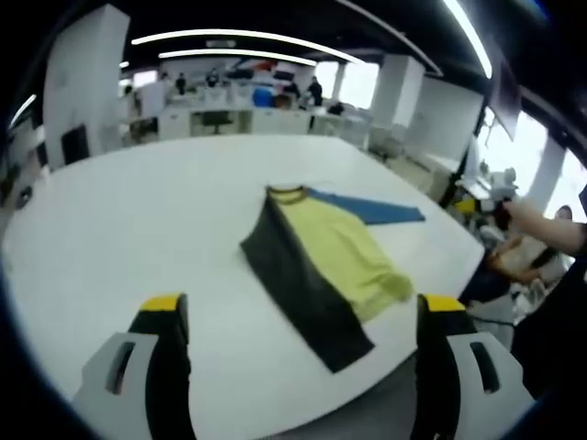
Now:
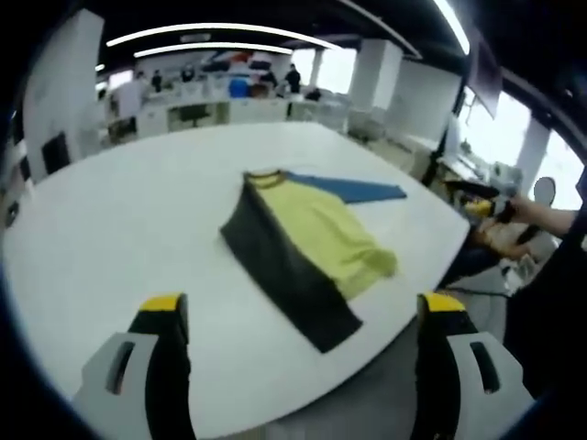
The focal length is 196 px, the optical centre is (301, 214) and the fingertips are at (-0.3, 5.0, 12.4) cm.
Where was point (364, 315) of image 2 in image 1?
[376, 338]
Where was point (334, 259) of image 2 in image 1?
[352, 282]
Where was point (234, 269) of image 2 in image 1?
[252, 286]
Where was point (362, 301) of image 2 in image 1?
[376, 324]
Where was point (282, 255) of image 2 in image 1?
[302, 275]
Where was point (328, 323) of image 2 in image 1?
[342, 344]
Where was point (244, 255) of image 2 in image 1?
[264, 272]
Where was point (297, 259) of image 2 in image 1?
[316, 280]
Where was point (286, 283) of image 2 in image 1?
[304, 304]
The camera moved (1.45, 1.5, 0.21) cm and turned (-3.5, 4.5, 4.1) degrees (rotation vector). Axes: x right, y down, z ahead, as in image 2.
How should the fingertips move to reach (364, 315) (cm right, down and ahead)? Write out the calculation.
Same point in image 1: (376, 338)
Lens distortion: too large to triangulate
Depth by eye ≈ 28.8 cm
Right of the camera ≈ 10.7 cm
Down from the camera ≈ 17.1 cm
Offset = (right, down, depth) - fingertips = (10.7, 17.1, 28.8) - (-0.3, 5.0, 12.4) = (11.0, 12.1, 16.4) cm
If I closed now, would that point be between the fingertips? no
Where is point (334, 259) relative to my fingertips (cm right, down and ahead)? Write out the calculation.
Same point in image 1: (352, 282)
Lens distortion: small
With the camera's turn undone = (352, 282) rotated by (3.5, -4.5, -4.1) degrees = (339, 265)
Shift in y = 265 - 259 = 6 px, too small to triangulate
Depth by eye ≈ 36.5 cm
Right of the camera ≈ 6.4 cm
Down from the camera ≈ 8.7 cm
Offset = (right, down, depth) - fingertips = (6.4, 8.7, 36.5) - (-0.3, 5.0, 12.4) = (6.7, 3.7, 24.1) cm
If I closed now, would that point be between the fingertips? no
